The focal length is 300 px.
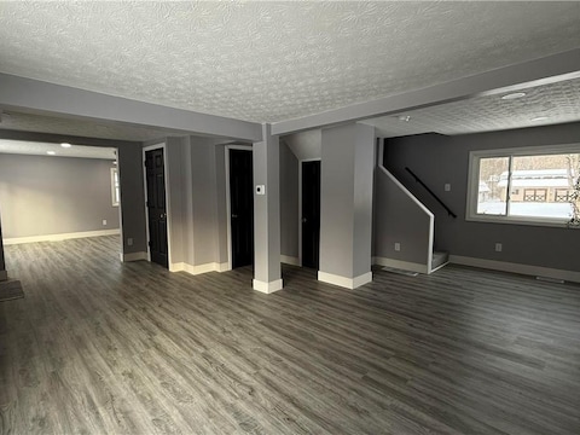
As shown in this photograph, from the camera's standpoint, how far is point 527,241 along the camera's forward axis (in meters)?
5.15

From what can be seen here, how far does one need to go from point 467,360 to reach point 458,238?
3.68 meters

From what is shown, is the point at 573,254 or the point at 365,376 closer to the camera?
the point at 365,376

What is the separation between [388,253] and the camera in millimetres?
5519

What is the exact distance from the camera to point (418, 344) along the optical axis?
9.20 ft

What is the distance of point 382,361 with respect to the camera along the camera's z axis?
8.27ft

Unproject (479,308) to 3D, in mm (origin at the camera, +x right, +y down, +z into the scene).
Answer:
(2210, 1076, 3688)

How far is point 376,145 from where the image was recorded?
5.56m

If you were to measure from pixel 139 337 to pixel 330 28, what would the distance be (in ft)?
9.87

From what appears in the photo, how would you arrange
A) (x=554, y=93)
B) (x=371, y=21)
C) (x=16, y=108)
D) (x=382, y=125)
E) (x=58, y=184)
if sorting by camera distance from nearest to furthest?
1. (x=371, y=21)
2. (x=16, y=108)
3. (x=554, y=93)
4. (x=382, y=125)
5. (x=58, y=184)

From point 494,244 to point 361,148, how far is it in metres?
3.15

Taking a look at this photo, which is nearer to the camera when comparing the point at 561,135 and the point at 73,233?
the point at 561,135

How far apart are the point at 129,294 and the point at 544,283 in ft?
19.6

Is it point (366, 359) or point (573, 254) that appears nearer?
point (366, 359)

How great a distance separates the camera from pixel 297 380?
7.40ft

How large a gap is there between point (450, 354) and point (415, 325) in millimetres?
536

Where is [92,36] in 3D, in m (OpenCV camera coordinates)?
(-1.08, -0.99, 1.56)

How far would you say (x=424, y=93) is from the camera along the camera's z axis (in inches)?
102

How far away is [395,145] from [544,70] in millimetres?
4257

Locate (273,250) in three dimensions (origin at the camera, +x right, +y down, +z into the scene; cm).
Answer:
(-24, 46, 413)

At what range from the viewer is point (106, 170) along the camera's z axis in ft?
28.2

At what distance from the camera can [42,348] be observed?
2.55 metres

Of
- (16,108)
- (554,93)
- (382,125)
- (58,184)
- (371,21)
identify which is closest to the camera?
(371,21)
